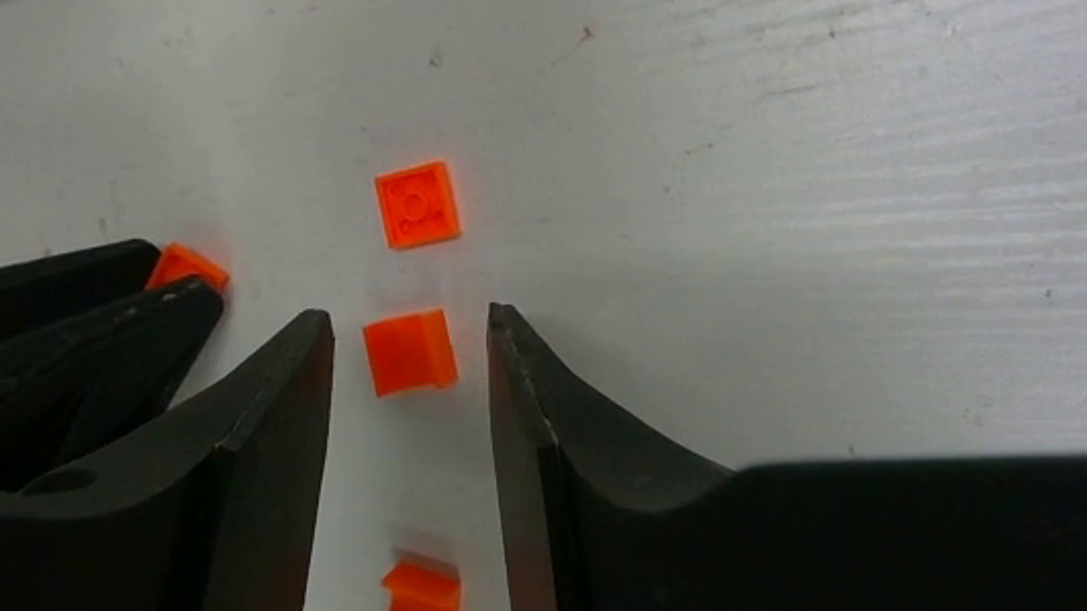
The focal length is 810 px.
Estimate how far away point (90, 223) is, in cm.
21.7
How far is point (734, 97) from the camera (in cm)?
14.9
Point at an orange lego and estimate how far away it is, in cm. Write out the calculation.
Pixel: (409, 352)
Opposite edges: (367, 361), (450, 346)
Span in the image = sqrt((450 - 367)**2 + (361 - 346)**2) = 84 px
Physical span ~ 1.9 cm
Distance from the camera = focal length * physical span / span in the image = 810 * 1.9 / 84 = 18.3 cm
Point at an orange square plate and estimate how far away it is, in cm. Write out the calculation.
Pixel: (419, 207)
Opposite edges: (411, 169), (426, 243)
Span in the image = sqrt((426 - 411)**2 + (243 - 169)**2) = 76 px
Physical span ~ 1.6 cm
Distance from the camera = focal length * physical span / span in the image = 810 * 1.6 / 76 = 17.1 cm
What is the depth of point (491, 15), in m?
0.167
